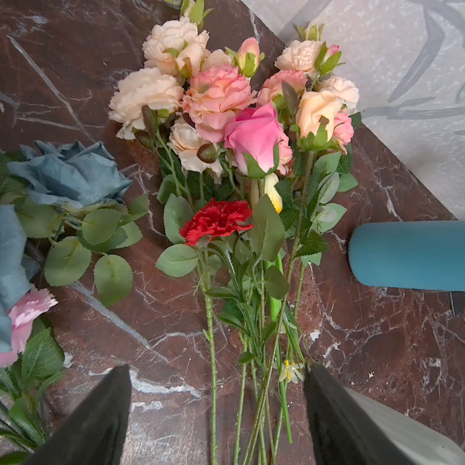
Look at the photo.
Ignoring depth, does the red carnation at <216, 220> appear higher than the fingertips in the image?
yes
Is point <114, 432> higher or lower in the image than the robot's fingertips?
lower
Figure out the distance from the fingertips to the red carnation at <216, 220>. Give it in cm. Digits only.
15.2
